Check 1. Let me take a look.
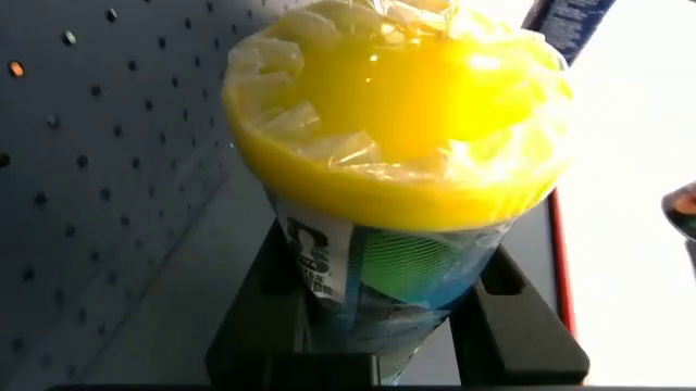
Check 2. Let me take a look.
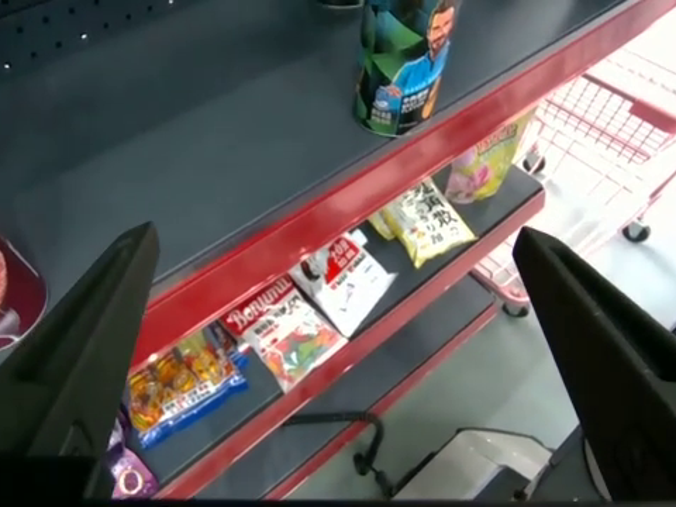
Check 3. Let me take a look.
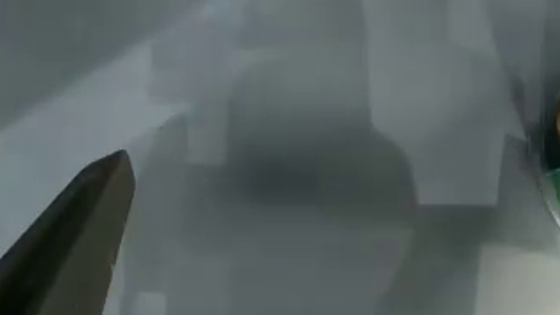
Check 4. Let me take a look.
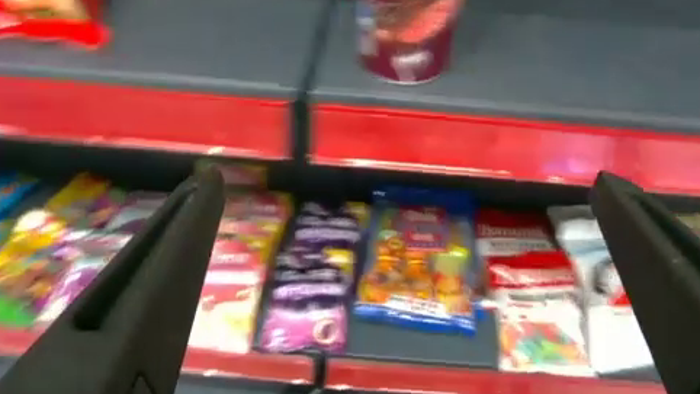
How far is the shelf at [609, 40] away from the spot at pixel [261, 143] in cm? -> Just about 29.1 centimeters.
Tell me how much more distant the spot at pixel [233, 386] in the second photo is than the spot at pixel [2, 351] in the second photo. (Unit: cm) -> 38.7 centimeters.
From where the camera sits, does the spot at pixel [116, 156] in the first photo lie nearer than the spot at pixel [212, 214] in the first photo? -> Yes.
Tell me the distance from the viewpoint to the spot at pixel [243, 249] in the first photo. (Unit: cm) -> Its depth is about 28.2 centimeters.
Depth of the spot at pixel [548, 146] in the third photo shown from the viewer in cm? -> I'd estimate 16.8 centimeters.
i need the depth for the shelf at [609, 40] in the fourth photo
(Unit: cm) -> The depth is 38.0 centimeters.
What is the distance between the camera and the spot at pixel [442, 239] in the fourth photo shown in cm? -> Somewhere near 71.1 centimeters.
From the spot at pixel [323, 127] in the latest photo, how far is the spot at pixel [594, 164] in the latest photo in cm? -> Around 18.3 centimeters.
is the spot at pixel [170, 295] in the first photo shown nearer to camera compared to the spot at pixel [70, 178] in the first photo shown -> No.
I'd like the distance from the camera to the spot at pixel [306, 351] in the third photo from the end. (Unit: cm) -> 70.6 centimeters, roughly.
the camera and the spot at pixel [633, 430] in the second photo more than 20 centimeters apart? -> No.
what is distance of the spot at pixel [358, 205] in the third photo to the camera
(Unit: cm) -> About 17.1 centimeters from the camera.
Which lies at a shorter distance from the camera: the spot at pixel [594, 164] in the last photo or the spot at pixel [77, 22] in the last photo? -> The spot at pixel [594, 164] in the last photo, it seems.
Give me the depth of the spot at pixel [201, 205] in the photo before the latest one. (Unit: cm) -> The camera is 17.7 centimeters from the spot at pixel [201, 205] in the photo before the latest one.
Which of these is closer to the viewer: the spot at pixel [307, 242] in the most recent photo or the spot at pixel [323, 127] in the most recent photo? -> That would be the spot at pixel [323, 127] in the most recent photo.
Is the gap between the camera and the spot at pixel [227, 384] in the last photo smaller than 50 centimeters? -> No.
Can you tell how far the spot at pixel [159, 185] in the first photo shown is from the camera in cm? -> About 25.3 centimeters from the camera.
